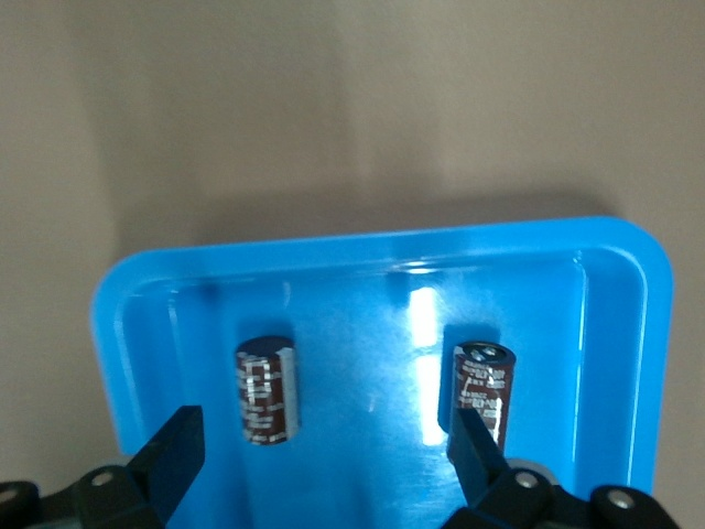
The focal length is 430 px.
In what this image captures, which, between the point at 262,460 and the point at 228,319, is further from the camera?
the point at 262,460

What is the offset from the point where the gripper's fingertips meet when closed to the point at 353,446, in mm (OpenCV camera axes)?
(9, 39, 78)

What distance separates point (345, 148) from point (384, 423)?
15.0 centimetres

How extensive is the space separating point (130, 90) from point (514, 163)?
0.19 meters

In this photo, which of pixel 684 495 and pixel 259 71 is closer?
pixel 259 71

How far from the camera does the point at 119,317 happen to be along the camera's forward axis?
19.3cm

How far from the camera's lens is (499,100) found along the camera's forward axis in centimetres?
20.0

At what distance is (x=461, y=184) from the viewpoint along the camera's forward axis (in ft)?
0.69

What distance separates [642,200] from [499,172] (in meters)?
0.07

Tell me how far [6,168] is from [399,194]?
19.4 cm

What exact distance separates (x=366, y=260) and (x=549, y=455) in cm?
16.4

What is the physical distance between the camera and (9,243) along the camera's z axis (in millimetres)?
217

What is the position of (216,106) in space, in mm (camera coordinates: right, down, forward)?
(-66, -77, 201)

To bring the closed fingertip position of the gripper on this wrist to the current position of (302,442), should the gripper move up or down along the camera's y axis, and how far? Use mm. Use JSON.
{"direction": "down", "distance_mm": 36}

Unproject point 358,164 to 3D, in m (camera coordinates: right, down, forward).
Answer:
(0.001, -0.051, 0.207)

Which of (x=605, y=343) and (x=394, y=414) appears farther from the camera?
(x=394, y=414)

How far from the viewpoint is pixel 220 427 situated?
23.9 centimetres

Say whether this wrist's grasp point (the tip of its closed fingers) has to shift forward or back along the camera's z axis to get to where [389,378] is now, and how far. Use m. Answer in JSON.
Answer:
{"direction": "forward", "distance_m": 0.068}

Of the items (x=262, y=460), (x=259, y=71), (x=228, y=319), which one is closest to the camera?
(x=259, y=71)

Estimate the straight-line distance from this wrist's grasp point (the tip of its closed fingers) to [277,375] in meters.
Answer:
0.05

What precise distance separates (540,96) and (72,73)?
0.22m

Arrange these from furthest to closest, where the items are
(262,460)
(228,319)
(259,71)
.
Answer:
(262,460)
(228,319)
(259,71)

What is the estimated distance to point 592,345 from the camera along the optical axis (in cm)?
22.2

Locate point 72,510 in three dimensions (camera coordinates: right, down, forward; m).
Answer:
(-0.066, 0.056, 0.099)

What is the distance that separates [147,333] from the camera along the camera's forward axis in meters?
0.21

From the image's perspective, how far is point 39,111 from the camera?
202 millimetres

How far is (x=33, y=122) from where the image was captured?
0.20m
